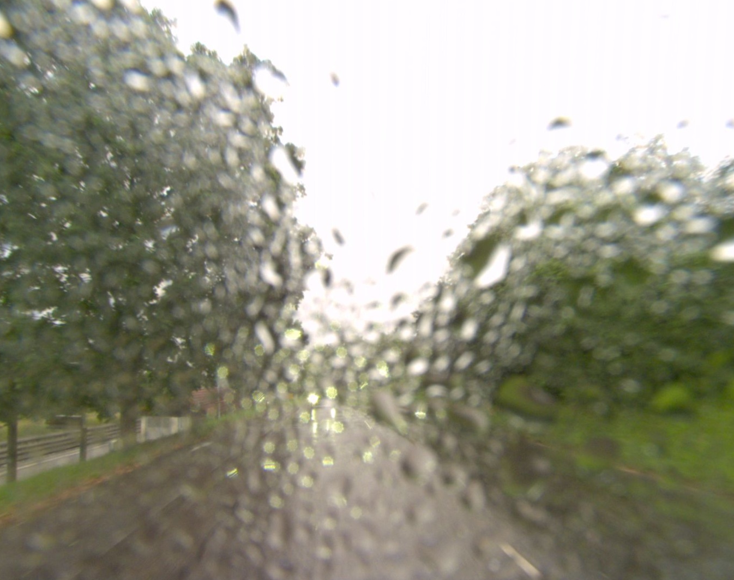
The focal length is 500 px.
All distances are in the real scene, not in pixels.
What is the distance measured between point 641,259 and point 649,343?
507 cm

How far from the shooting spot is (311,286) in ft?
43.5

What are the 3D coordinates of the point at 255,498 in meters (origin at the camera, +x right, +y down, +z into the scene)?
(-1.63, 3.01, 6.71)

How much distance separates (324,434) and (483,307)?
7.08 metres

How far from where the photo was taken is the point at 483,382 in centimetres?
2127

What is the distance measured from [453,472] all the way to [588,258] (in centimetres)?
878

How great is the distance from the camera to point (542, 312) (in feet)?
46.9

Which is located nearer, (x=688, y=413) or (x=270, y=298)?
(x=688, y=413)

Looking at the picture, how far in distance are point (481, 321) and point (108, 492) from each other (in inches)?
591

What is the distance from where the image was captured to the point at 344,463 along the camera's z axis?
9402 mm

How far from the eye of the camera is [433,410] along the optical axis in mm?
24348

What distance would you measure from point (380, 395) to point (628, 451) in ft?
128

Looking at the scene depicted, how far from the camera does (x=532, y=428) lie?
13352 millimetres

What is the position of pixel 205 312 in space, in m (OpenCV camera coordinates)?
(-4.36, 0.63, 13.22)

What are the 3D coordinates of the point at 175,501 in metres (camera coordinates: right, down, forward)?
(-2.60, 2.83, 6.16)

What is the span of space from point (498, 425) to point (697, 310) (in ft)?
22.4

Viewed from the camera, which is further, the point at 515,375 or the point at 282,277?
the point at 515,375

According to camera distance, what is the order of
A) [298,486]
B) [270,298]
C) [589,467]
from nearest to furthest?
[298,486] → [589,467] → [270,298]

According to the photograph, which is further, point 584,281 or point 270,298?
point 270,298

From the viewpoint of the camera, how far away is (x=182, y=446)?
11065mm

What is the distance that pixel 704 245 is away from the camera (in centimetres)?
1152

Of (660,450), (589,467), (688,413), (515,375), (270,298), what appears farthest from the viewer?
(515,375)

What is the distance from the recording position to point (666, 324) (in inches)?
421
